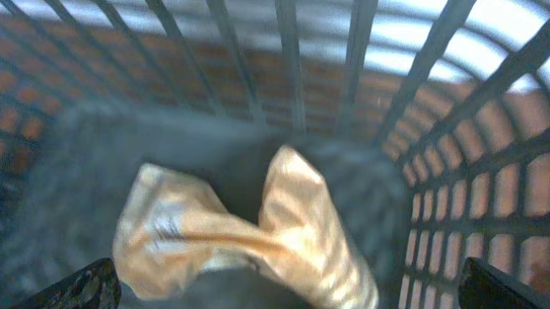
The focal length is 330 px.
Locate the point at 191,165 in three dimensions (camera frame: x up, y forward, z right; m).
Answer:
(-0.010, 0.310, -0.077)

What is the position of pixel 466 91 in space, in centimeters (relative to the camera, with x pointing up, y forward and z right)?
(3.3, 16.6, 10.0)

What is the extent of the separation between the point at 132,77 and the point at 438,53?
0.229 meters

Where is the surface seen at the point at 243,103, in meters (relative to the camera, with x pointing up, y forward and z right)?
(0.040, 0.264, -0.025)

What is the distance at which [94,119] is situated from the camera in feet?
1.108

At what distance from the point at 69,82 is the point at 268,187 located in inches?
8.36

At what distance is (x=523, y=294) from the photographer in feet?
0.218

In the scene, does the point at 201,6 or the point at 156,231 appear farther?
the point at 156,231

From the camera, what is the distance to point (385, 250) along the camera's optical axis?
0.893 feet

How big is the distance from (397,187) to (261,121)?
131 mm

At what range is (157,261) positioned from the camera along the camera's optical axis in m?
0.253

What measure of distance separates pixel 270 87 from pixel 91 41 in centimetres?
12.7

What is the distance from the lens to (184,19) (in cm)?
18.0

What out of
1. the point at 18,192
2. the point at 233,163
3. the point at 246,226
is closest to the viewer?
the point at 246,226

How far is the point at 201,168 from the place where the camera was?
30.9 centimetres

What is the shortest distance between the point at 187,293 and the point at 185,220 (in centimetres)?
7.8

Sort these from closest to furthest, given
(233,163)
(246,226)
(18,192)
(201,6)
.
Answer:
(201,6)
(246,226)
(233,163)
(18,192)

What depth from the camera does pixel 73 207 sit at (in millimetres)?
318

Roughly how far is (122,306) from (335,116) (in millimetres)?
192

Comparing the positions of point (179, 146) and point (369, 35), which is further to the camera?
point (179, 146)

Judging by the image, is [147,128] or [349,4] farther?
[147,128]

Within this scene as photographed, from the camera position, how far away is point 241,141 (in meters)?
0.305

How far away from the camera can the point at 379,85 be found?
0.191 metres
